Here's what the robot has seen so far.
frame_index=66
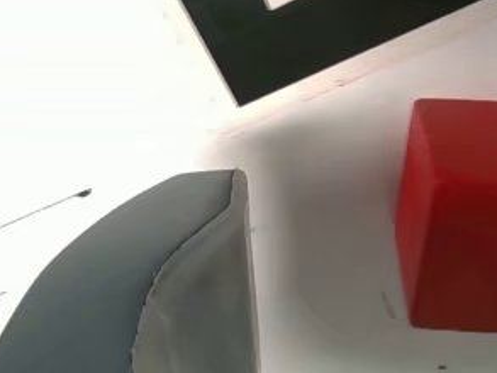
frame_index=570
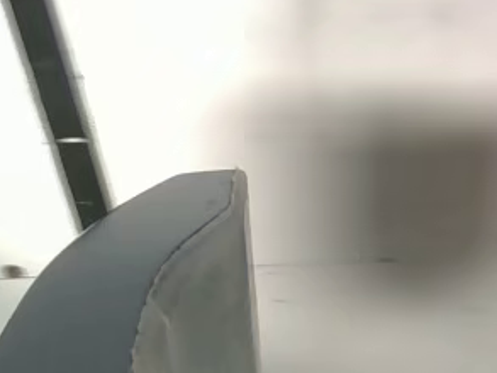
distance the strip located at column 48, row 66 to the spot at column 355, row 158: 12.7 cm
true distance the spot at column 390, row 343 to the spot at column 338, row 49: 14.6 cm
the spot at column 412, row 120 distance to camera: 26.0 cm
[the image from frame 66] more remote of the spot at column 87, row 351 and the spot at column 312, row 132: the spot at column 312, row 132
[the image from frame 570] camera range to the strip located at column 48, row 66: 26.2 cm
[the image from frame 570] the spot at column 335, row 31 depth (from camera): 24.6 cm
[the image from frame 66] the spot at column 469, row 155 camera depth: 13.9 cm
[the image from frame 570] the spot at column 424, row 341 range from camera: 31.2 cm
